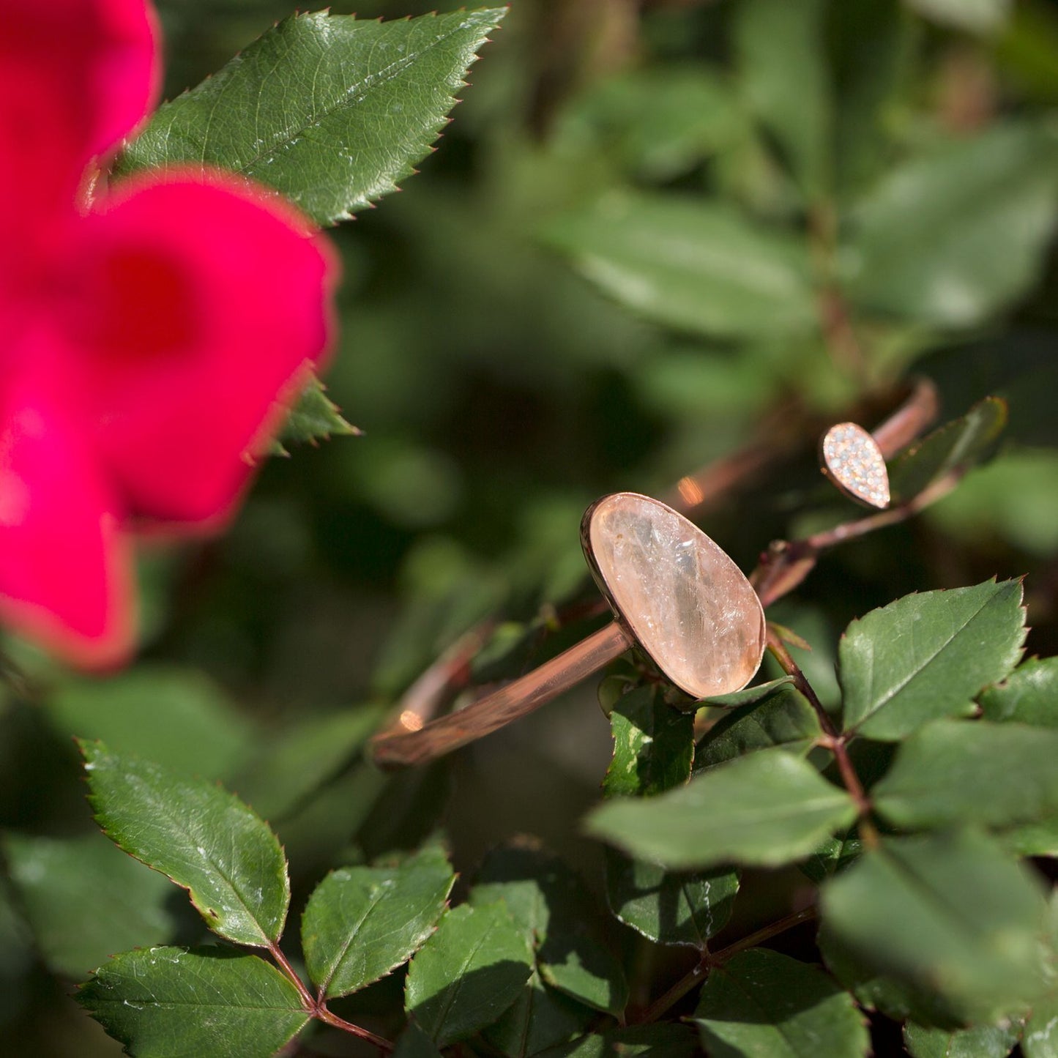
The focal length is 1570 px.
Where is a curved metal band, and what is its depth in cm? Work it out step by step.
Location: (578, 657)
Edge pixels: (387, 767), (933, 408)
Size in pixels = sqrt((933 - 387)^2 + (767 - 408)^2) = 653 px
True size: about 6.3 cm
Depth = focal length * true size / size in pixels = 1570 * 6.3 / 653 = 15.1 cm
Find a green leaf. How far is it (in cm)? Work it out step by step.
Location: (323, 106)
Edge pixels: (116, 169), (504, 14)
Size in pixels = sqrt((504 - 116)^2 + (169 - 14)^2) = 418 px
True size: about 4.1 cm
Depth = focal length * true size / size in pixels = 1570 * 4.1 / 418 = 15.4 cm
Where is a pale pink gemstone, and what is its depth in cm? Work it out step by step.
Location: (676, 594)
Edge pixels: (602, 501), (746, 682)
Size in pixels = sqrt((746 - 602)^2 + (682 - 501)^2) = 231 px
True size: about 2.1 cm
Depth = focal length * true size / size in pixels = 1570 * 2.1 / 231 = 14.3 cm
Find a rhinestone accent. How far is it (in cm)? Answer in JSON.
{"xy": [856, 465], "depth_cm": 15.7}
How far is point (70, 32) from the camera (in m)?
0.128
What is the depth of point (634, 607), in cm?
13.8
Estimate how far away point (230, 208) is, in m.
0.126
